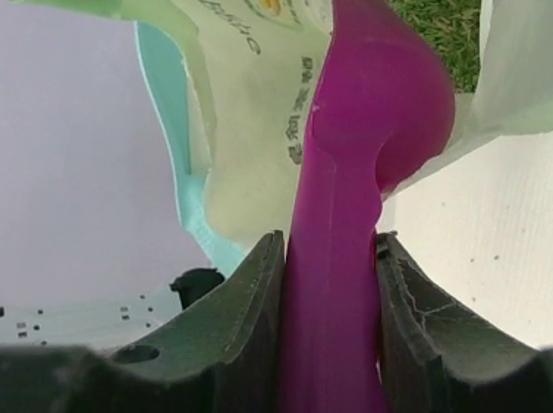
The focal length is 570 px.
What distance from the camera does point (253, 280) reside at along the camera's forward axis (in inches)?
4.32

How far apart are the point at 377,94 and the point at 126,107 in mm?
826

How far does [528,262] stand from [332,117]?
0.275 m

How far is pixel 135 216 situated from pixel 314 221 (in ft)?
2.962

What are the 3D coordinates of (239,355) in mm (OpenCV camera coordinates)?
(-4, 18, 73)

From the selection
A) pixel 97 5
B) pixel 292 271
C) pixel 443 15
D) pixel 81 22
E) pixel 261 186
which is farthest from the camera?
pixel 81 22

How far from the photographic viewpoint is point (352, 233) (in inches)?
5.36

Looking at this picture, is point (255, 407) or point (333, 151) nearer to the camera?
point (255, 407)

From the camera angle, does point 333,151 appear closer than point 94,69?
Yes

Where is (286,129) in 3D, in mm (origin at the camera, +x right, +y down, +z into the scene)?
(4, -30, 225)

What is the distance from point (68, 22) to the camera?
863 millimetres

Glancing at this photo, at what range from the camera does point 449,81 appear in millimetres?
177

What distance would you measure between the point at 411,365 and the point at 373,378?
0.039 metres

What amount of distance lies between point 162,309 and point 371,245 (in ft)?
1.925

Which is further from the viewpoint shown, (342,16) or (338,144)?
(342,16)

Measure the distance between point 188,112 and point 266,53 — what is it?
55.9 cm

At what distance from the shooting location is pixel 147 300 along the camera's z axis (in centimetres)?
69.1

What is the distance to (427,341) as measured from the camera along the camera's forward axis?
0.078 metres

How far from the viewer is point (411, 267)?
0.114 m

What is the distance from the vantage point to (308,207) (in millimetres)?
144

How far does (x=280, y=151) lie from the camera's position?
220mm

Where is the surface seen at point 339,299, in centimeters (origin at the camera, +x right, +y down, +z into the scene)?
(1.4, 2.0, 12.3)

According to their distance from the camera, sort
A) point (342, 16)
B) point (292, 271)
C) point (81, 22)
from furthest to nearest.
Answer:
1. point (81, 22)
2. point (342, 16)
3. point (292, 271)
